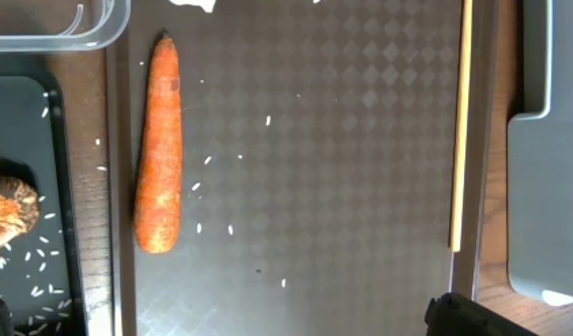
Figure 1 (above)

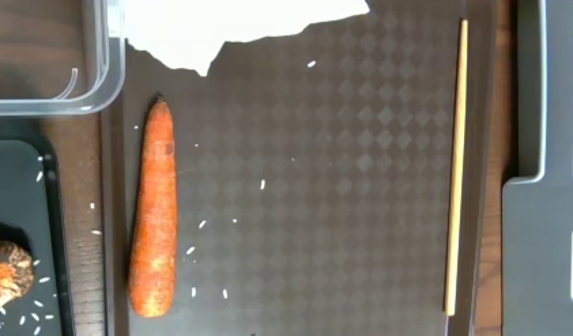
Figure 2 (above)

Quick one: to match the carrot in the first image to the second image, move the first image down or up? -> down
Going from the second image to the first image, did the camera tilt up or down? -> down
